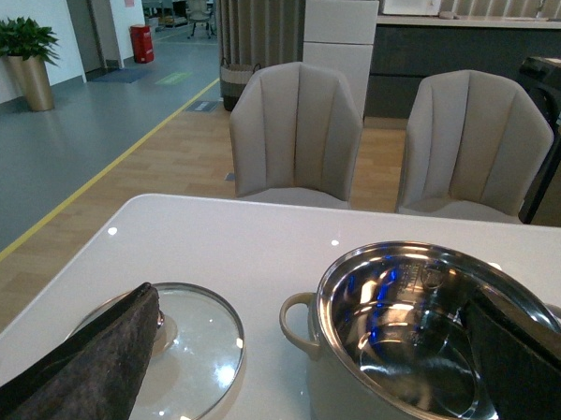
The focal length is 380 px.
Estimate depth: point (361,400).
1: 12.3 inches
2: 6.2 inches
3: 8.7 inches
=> 1
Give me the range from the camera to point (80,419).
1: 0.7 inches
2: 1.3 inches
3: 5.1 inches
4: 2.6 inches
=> 4
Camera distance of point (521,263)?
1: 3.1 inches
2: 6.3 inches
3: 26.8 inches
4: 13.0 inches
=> 3
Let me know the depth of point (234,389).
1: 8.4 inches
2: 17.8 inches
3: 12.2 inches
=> 2
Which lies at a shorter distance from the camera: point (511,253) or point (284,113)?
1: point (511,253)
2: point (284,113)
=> 1
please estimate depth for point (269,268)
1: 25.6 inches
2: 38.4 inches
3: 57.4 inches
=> 1
